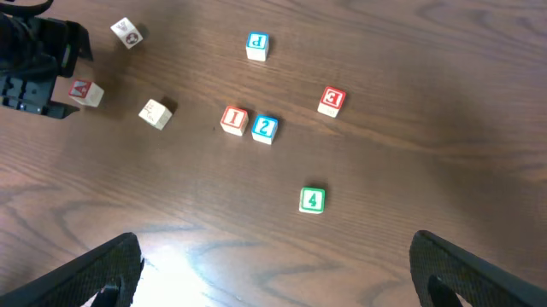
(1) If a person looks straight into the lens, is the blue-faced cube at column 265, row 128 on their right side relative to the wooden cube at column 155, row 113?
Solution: no
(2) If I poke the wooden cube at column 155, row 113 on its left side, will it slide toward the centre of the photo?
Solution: yes
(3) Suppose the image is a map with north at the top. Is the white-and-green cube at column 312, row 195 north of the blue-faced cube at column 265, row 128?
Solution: no
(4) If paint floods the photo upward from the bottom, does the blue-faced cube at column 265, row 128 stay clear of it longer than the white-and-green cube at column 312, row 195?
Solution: yes
